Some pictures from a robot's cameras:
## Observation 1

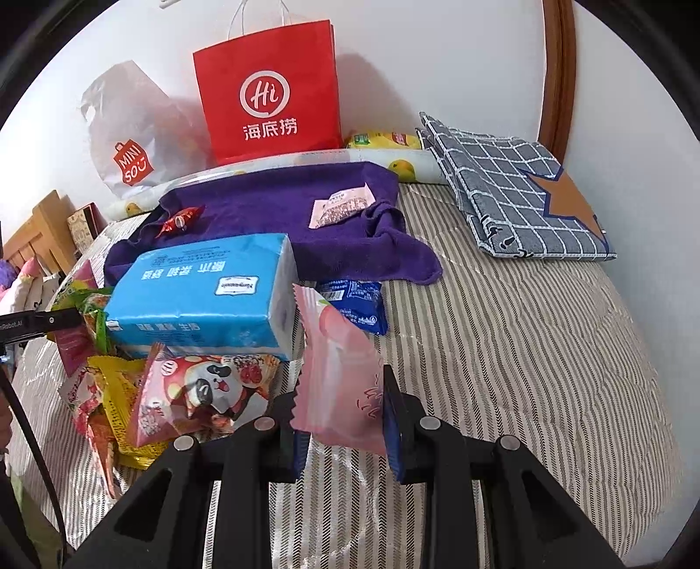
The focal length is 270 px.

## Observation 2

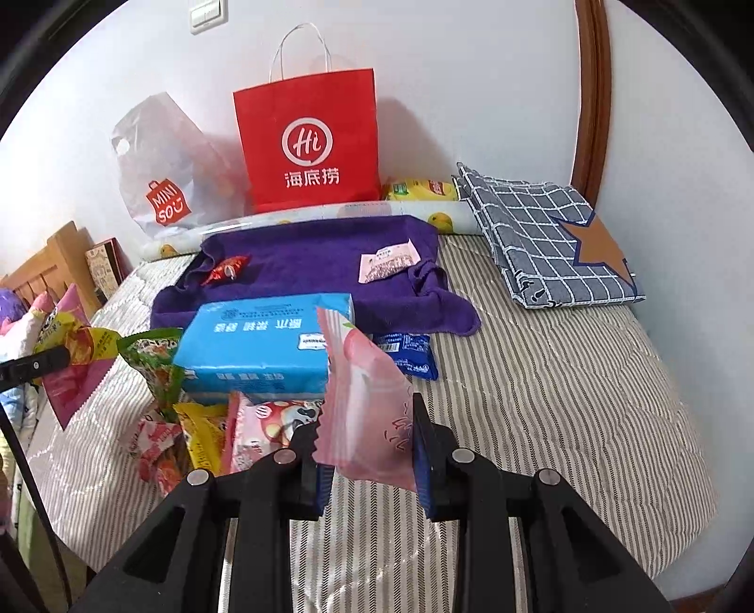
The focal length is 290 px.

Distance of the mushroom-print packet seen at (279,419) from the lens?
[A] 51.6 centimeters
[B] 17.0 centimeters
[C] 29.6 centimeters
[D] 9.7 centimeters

B

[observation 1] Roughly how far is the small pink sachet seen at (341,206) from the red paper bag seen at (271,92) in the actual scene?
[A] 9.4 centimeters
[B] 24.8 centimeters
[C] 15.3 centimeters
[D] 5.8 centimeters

B

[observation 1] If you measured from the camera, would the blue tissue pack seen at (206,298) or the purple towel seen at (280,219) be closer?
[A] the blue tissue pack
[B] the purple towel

A

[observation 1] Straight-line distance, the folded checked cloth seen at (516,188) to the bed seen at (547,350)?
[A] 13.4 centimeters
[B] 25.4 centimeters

B

